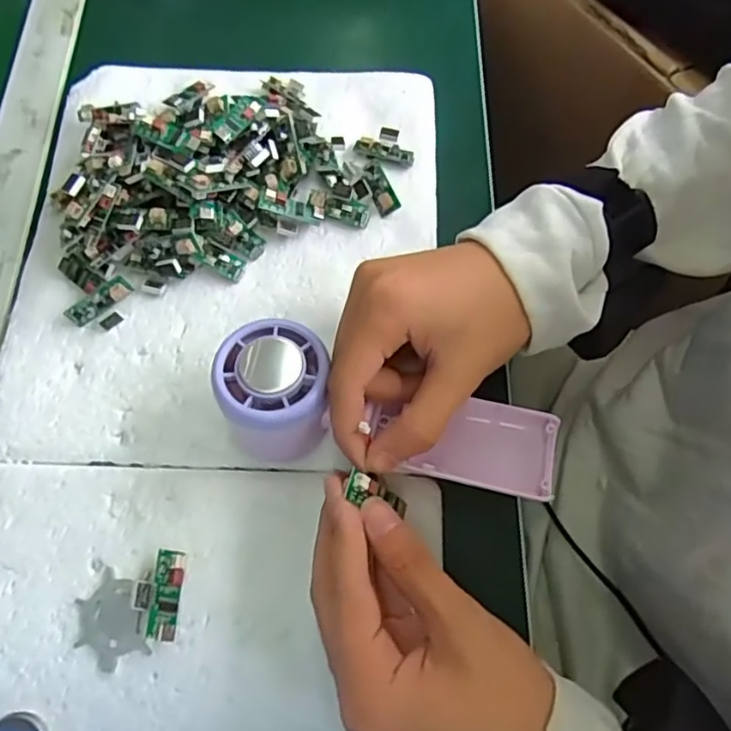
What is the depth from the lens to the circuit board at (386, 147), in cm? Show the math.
Edge pixels: (353, 144), (414, 157)
Actual span across the line of sight: about 4.1 cm
Span in pixels = sqrt((414 - 353)^2 + (157 - 144)^2) = 62 px
Focal length: about 630 px
Distance from the camera = focal length * actual span / span in pixels = 630 * 4.1 / 62 = 41.7 cm
